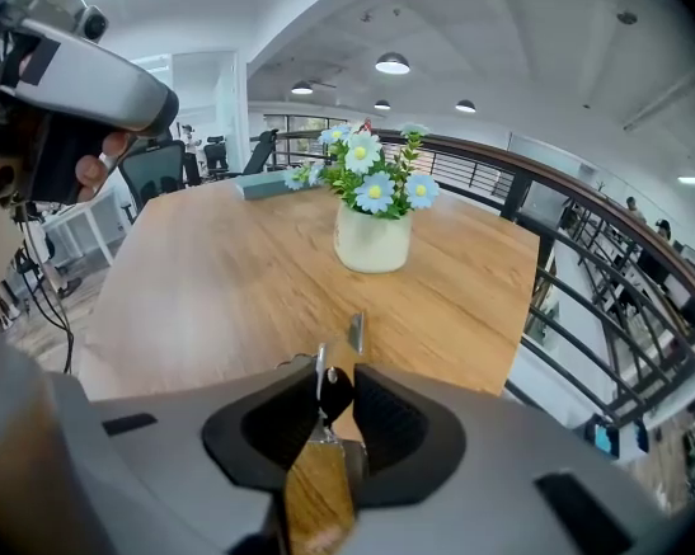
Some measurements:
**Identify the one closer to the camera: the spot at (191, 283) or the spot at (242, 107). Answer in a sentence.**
Between the spot at (191, 283) and the spot at (242, 107), the one closer to the camera is the spot at (191, 283).

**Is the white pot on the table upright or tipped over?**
Upright

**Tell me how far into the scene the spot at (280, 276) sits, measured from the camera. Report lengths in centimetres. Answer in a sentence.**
In this image, the depth of the spot at (280, 276) is roughly 23.1 centimetres.

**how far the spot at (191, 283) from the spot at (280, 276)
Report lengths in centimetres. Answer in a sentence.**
From the spot at (191, 283) to the spot at (280, 276) it is 12.0 centimetres.

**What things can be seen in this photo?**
A wooden table, a white pot of artificial-looking flowers, office chairs, a dark railing, ceiling lamps and gripper devices are in view.

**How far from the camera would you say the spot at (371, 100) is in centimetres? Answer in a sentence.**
The estimated depth of the spot at (371, 100) from the camera is 467.0 centimetres.

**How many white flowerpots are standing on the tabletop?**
One

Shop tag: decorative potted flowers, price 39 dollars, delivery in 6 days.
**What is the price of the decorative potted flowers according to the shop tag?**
39 dollars

